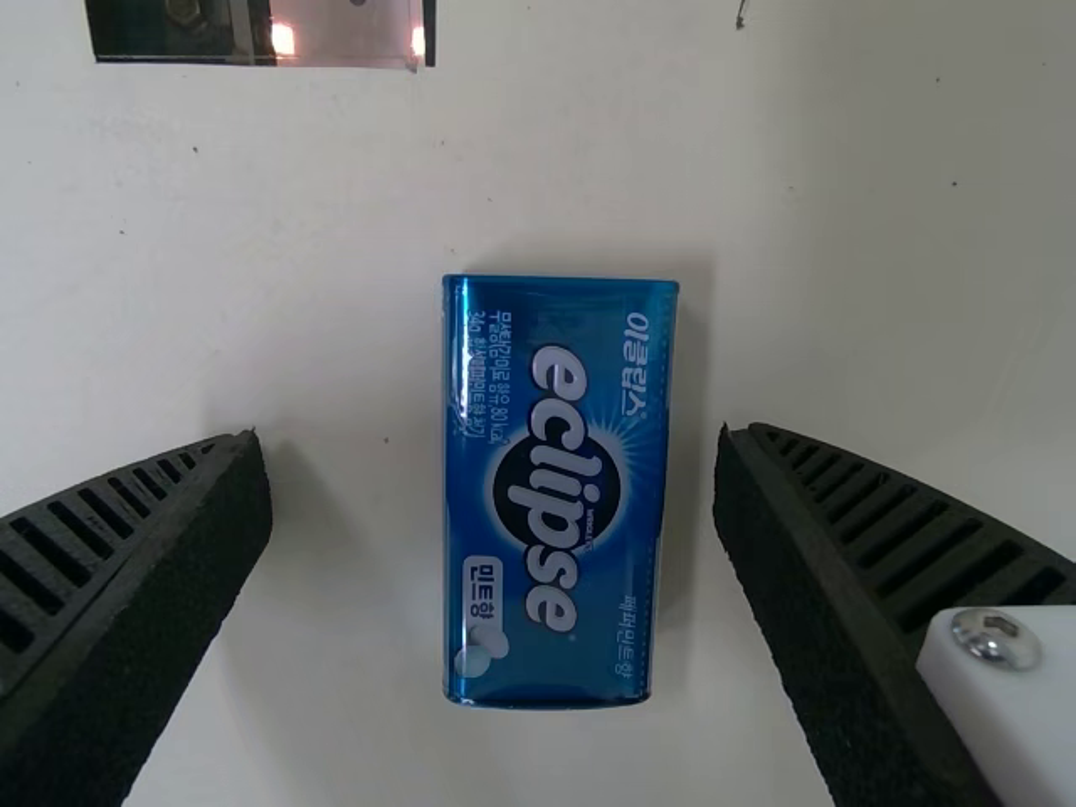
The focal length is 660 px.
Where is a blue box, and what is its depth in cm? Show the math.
Location: (559, 362)
Opposite edges: (560, 278), (560, 706)
Size in the image = 706 - 278 = 428 px
Physical size ≈ 7.6 cm
Depth = focal length * physical size / size in the image = 660 * 7.6 / 428 = 11.7 cm
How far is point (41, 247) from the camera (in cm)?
11.9
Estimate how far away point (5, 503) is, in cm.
12.9
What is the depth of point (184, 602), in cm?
8.5
